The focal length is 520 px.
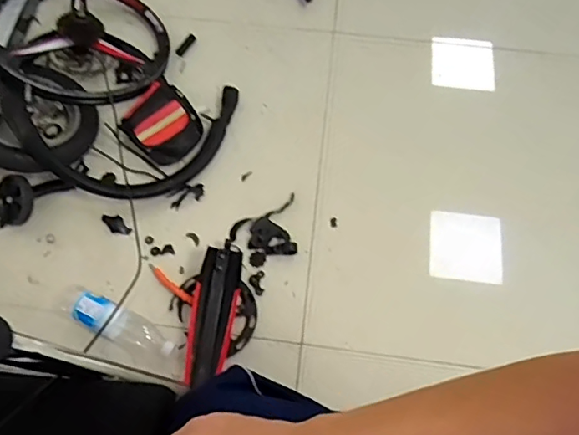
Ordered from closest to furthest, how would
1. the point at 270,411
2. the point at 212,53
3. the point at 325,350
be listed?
1. the point at 270,411
2. the point at 325,350
3. the point at 212,53

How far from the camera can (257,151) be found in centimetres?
117.8

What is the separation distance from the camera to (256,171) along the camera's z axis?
3.791 ft

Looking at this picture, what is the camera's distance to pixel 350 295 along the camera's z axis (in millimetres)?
1102

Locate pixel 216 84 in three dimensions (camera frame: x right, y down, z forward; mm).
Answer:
(-180, -330, 1270)

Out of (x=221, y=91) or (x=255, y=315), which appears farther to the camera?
(x=221, y=91)

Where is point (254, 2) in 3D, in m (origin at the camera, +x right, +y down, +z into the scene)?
(-0.089, -0.542, 1.298)

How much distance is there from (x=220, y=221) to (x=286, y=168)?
7.47 inches

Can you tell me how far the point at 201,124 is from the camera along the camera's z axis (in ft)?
3.843

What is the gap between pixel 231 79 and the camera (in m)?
1.246

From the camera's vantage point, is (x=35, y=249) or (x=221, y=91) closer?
(x=35, y=249)

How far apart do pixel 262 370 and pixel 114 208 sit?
18.29 inches

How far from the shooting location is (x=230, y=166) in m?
1.165

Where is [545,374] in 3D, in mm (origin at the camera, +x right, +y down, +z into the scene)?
(170, 104, 350)

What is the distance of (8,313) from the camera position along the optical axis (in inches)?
39.69

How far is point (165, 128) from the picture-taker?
43.79 inches

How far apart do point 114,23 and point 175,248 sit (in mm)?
653

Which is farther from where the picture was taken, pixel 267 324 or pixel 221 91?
pixel 221 91

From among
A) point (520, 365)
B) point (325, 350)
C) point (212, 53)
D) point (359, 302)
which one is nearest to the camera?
point (520, 365)

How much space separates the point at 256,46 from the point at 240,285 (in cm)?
61.5

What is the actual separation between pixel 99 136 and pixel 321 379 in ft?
2.387

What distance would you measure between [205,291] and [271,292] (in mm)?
136

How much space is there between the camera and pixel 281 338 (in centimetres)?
101.5
